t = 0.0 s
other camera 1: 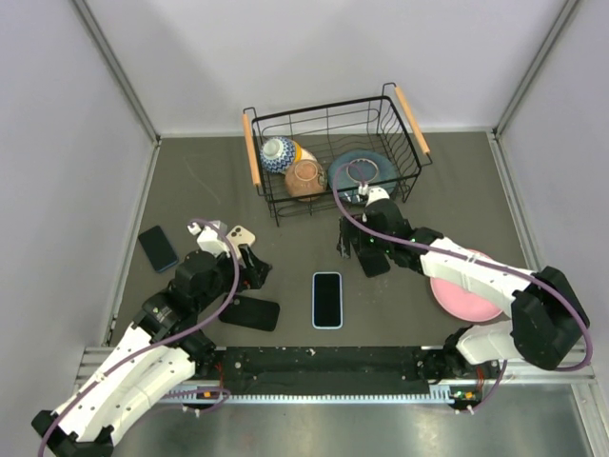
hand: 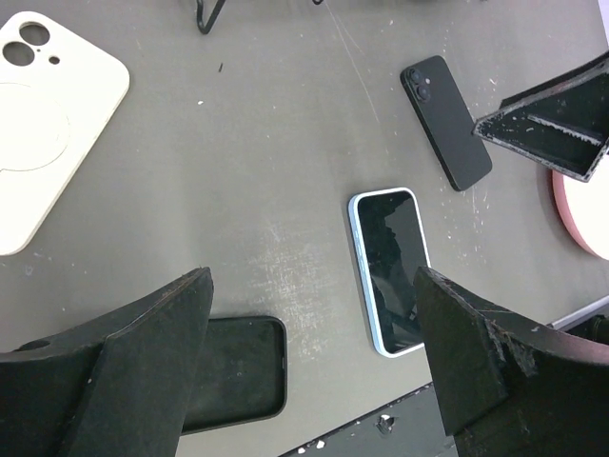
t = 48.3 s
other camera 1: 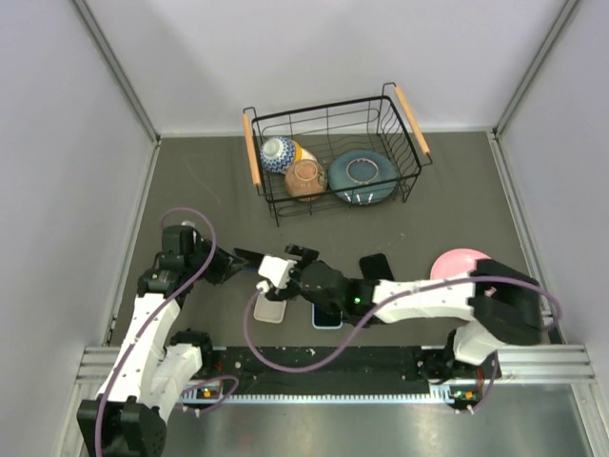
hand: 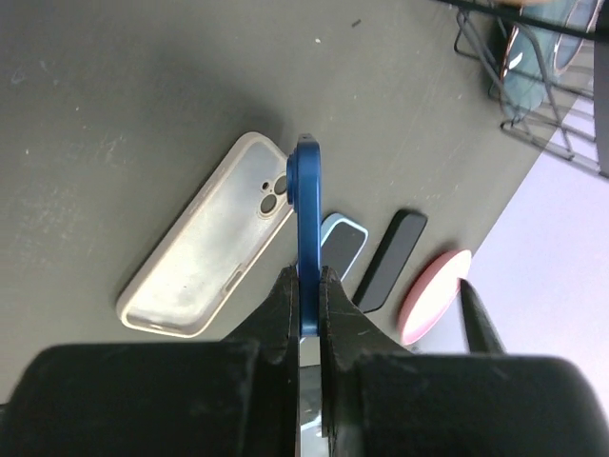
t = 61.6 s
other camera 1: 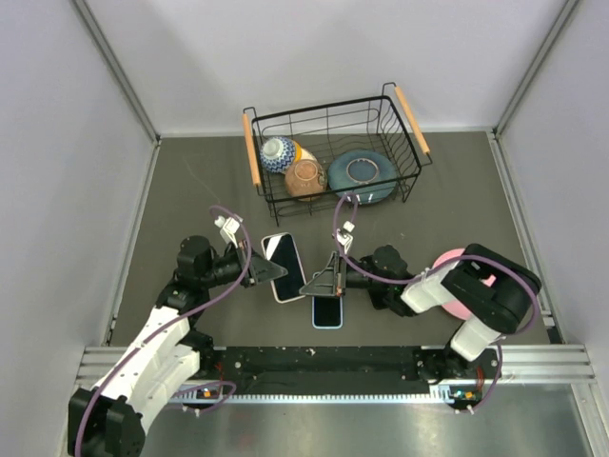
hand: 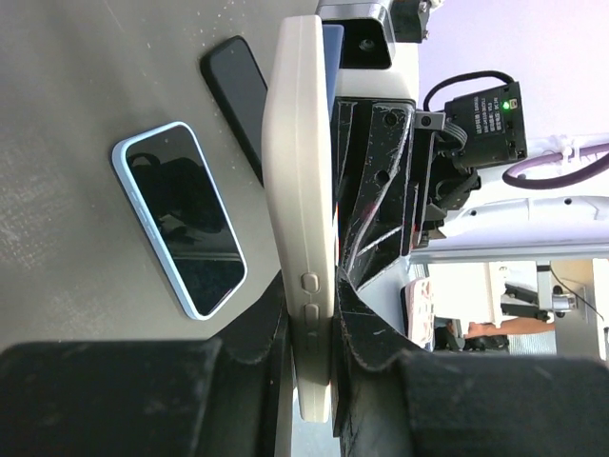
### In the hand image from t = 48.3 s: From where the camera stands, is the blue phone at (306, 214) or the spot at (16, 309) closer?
the blue phone at (306, 214)

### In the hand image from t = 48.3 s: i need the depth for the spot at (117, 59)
0.170 m

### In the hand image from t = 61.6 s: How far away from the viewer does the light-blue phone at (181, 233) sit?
0.286 m

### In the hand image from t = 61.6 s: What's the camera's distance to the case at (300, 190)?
0.066 m

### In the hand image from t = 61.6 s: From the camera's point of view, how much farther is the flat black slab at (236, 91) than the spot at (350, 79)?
0.134 m

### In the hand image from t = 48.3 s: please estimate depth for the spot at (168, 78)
0.189 m

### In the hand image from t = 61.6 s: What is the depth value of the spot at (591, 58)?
0.609 m

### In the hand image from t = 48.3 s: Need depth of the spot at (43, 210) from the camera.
0.179 m

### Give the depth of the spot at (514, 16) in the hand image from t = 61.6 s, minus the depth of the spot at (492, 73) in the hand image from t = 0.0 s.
0.156 m

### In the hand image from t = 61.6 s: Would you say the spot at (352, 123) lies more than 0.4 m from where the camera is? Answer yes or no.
no

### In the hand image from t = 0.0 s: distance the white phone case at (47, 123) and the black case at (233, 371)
0.210 m

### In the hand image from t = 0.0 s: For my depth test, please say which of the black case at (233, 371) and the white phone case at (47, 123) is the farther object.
the black case

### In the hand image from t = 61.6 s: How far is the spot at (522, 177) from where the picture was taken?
0.343 m

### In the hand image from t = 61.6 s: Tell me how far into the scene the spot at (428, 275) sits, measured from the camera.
1.110 m

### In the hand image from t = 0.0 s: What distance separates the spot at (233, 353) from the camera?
0.278 m

